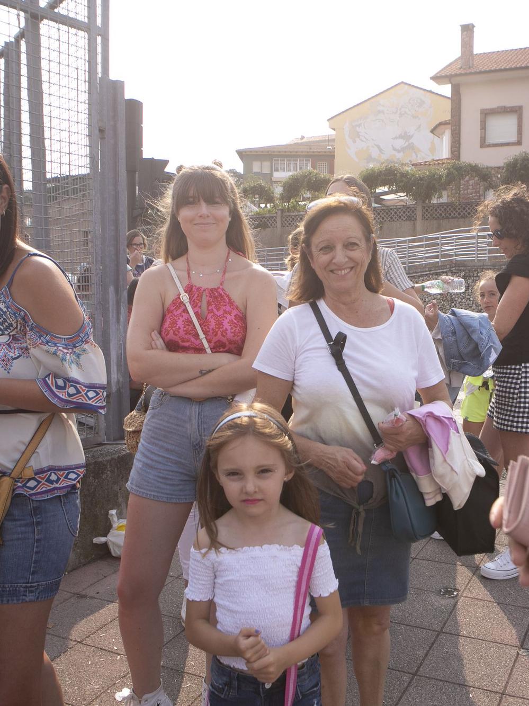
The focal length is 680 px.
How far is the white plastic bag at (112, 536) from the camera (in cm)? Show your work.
Edge pixels: (116, 509), (96, 544)
True size ≈ 25.3 cm
Size in pixels = √((116 − 96)² + (544 − 509)²) = 40 px
Depth = focal length × true size ÷ size in pixels = 680 × 25.3 ÷ 40 = 430.1 cm
